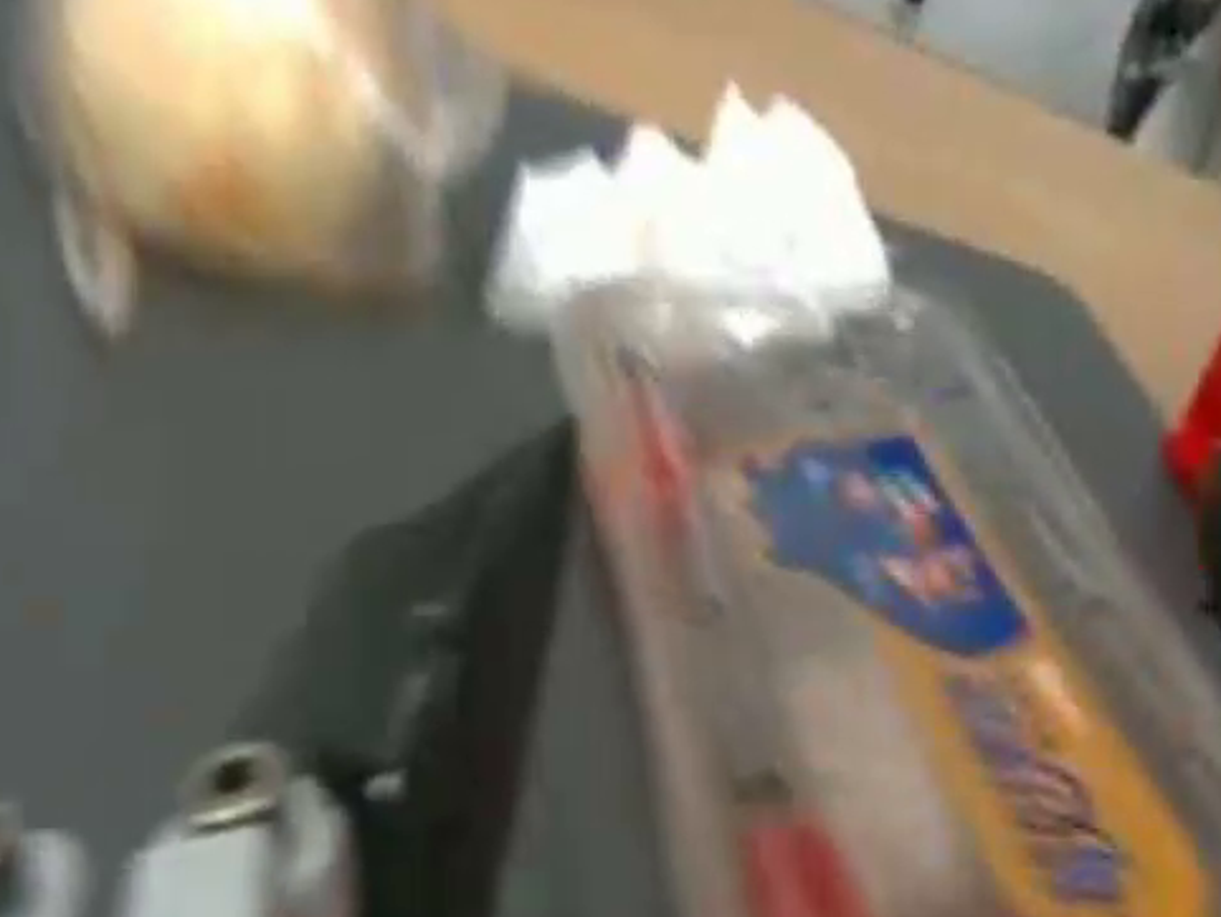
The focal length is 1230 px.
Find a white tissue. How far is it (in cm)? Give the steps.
Pixel: (756, 216)
Edges: (509, 217), (858, 194)
Apparent size = sqrt((858 - 509)^2 + (217 - 194)^2) = 350 px
Physical size ≈ 8.7 cm
Depth = focal length * physical size / apparent size = 1230 * 8.7 / 350 = 30.6 cm
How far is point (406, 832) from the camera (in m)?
0.081
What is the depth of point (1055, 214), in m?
0.617
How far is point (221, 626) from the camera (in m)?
0.211
